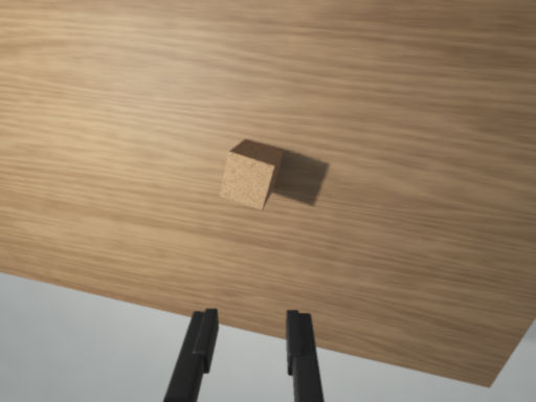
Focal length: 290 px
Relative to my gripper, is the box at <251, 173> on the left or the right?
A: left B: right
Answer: A: left
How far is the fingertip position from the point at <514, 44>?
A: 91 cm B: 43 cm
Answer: B: 43 cm
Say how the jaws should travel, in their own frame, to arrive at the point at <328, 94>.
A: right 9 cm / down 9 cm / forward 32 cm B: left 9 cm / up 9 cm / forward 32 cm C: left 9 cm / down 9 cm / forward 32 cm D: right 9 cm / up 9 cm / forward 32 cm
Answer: D: right 9 cm / up 9 cm / forward 32 cm
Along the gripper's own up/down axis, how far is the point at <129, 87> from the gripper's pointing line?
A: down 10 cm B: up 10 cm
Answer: B: up 10 cm
